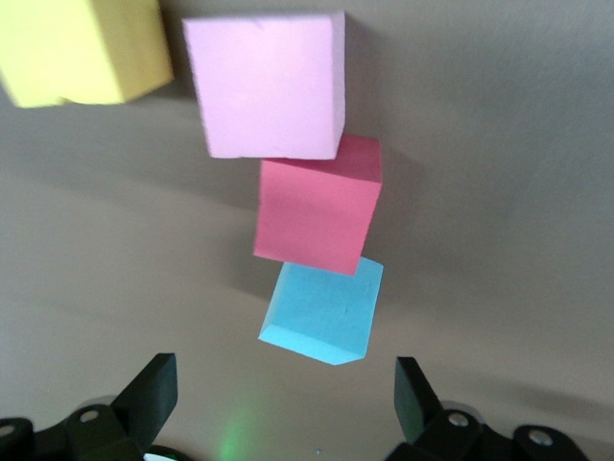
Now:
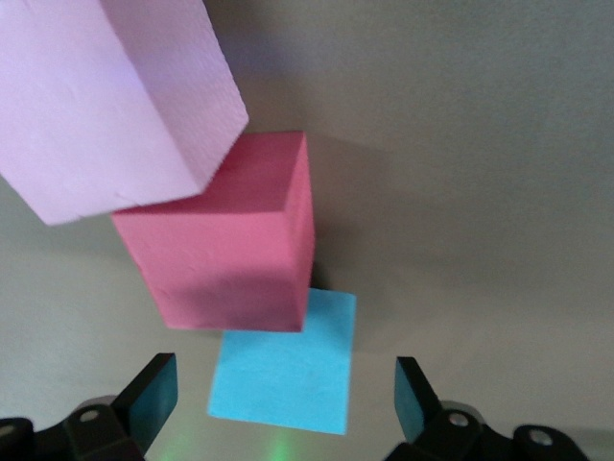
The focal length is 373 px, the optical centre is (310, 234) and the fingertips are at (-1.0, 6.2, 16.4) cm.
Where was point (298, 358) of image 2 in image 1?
[339, 299]
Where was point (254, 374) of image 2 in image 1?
[307, 303]
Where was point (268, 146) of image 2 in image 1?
[358, 144]
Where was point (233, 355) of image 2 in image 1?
[291, 288]
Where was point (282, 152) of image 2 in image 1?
[369, 149]
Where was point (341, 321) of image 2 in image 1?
[371, 280]
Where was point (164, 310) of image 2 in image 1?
[260, 239]
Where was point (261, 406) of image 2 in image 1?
[308, 327]
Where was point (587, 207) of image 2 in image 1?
[548, 237]
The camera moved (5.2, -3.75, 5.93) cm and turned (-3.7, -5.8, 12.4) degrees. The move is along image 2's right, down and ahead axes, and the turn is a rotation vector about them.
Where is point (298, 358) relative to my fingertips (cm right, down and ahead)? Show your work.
Same point in image 1: (339, 299)
Lens distortion: small
With the camera's turn undone = (339, 299) rotated by (3.7, 5.8, -12.4) degrees = (388, 264)
Parallax in y = 264 − 358 = -94 px
Pixels from centre = 264 − 234 = 30 px
Depth = (focal length × move down − pixels from centre × move ahead) ÷ parallax = (373 × (-3.75) − 30 × 5.93) ÷ (-94) = (-1398.75 − 177.9) ÷ (-94) = -1576.65 ÷ (-94) = 16.8 cm
Right of the camera = (x − centre x) × depth ÷ focal length = (298 − 310) × 16.8 ÷ 373 = -0.5 cm
Down from the camera = (y − centre y) × depth ÷ focal length = (358 − 234) × 16.8 ÷ 373 = 5.6 cm
From the fingertips = (right, down, depth) − fingertips = (-0.5, 5.6, 16.8) − (-1.0, 6.2, 16.4) = (0.5, -0.6, 0.4) cm
If I closed now, would that point be between the fingertips? yes
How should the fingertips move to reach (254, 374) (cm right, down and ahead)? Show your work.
Same point in image 1: (307, 303)
Lens distortion: small
With the camera's turn undone = (307, 303) rotated by (3.7, 5.8, -12.4) degrees = (357, 274)
Parallax in x = 357 − 254 = 103 px
Pixels from centre = 357 − 310 = 47 px
Depth = (focal length × move right − pixels from centre × move ahead) ÷ parallax = (373 × 5.2 − 47 × 5.93) ÷ 103 = (1939.6 − 278.71) ÷ 103 = 1660.89 ÷ 103 = 16.1 cm
Right of the camera = (x − centre x) × depth ÷ focal length = (254 − 310) × 16.1 ÷ 373 = -2.4 cm
Down from the camera = (y − centre y) × depth ÷ focal length = (374 − 234) × 16.1 ÷ 373 = 6.0 cm
From the fingertips = (right, down, depth) − fingertips = (-2.4, 6.0, 16.1) − (-1.0, 6.2, 16.4) = (-1.4, -0.2, -0.3) cm
If I closed now, would that point be between the fingertips? yes
